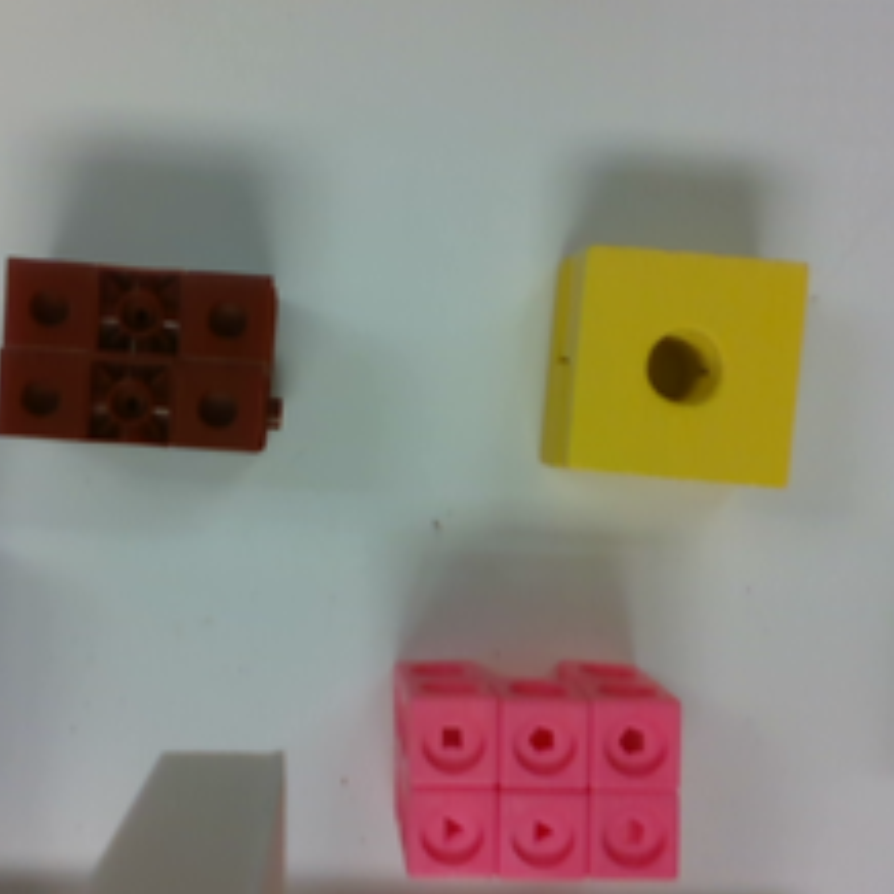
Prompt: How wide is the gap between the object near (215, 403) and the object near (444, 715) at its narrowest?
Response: 6.2cm.

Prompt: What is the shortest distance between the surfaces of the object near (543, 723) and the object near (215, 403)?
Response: 7.5cm.

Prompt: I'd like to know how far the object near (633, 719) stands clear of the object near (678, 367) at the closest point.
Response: 4.6cm.

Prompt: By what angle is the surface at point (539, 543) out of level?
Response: 0 deg.

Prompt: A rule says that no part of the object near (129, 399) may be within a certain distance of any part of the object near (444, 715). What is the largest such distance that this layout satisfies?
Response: 7.5cm.

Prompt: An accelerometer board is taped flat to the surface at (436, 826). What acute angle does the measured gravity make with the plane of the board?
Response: 86 deg.

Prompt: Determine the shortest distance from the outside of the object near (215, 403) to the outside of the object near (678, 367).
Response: 6.4cm.

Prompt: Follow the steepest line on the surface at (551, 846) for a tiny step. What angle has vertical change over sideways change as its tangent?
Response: 4 deg.

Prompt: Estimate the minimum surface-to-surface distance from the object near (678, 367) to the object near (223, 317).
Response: 6.6cm.

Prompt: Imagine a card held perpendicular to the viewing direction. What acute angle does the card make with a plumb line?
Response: 83 deg.

